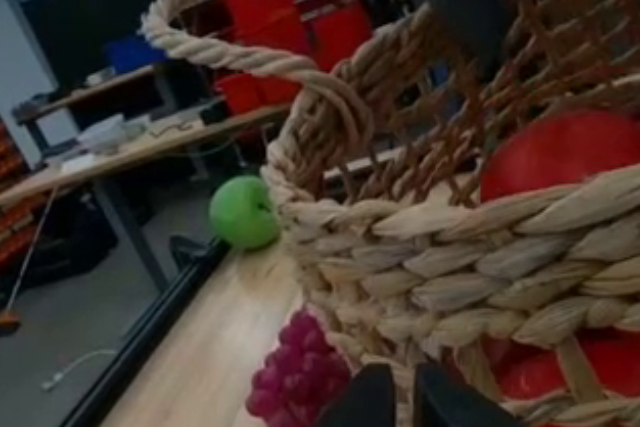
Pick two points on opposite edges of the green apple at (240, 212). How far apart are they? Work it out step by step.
True span ≈ 7.7 cm
Opposite edges: (231, 180), (251, 247)
Span in pixels = √((251 - 231)² + (247 - 180)²) = 70 px
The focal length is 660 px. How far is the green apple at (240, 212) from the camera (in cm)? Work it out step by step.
Distance = focal length · true span / span in pixels = 660 · 7.7 / 70 = 72.6 cm
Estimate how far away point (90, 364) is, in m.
3.09
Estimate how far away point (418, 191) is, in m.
0.29
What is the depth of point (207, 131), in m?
2.44
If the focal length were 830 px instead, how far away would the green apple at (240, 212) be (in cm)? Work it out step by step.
Distance = focal length · true span / span in pixels = 830 · 7.7 / 70 = 91.3 cm
